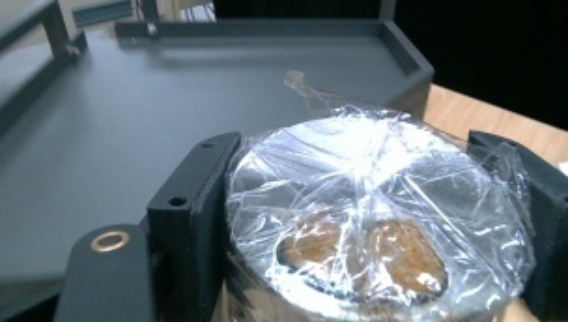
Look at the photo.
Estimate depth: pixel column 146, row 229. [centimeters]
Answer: 7.3 cm
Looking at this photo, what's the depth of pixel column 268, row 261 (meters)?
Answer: 0.070 m
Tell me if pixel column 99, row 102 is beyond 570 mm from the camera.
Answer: no
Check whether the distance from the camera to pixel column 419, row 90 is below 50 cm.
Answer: yes
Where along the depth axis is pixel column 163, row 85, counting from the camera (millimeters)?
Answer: 326 mm
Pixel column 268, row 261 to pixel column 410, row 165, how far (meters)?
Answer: 0.035 m
